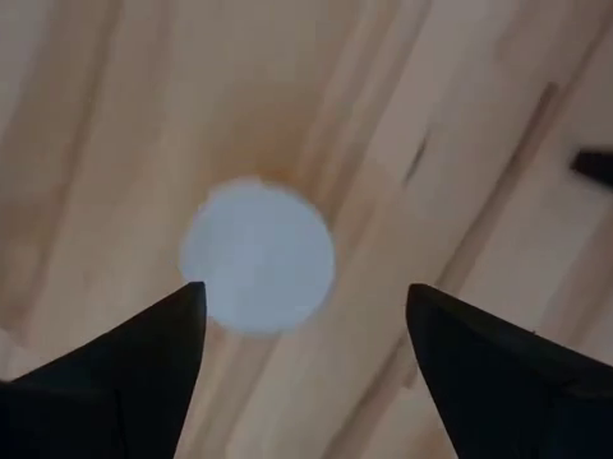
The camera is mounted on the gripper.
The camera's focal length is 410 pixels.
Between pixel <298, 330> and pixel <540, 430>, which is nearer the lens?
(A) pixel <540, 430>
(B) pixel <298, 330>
A
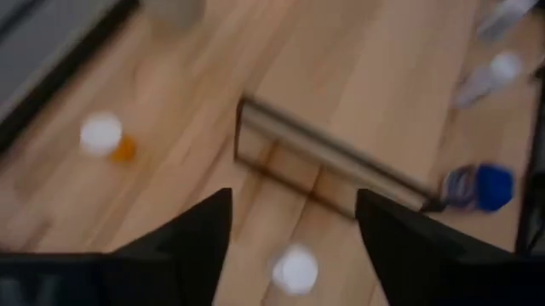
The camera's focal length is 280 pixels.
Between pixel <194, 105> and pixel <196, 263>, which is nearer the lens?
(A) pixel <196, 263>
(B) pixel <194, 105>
A
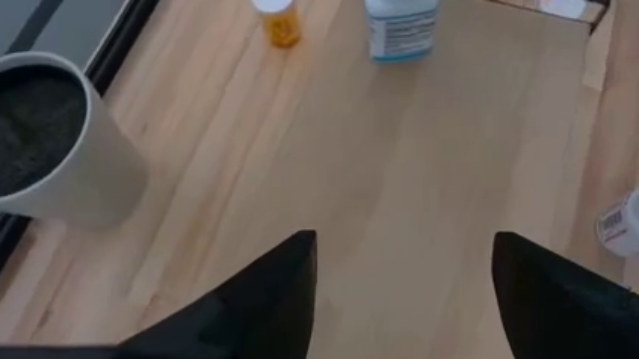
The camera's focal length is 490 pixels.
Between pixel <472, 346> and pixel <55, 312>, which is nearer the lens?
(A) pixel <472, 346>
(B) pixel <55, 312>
A
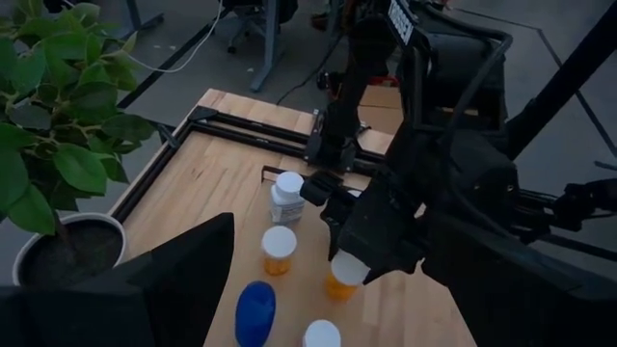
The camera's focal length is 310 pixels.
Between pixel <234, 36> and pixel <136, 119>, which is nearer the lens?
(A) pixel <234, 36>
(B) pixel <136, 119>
B
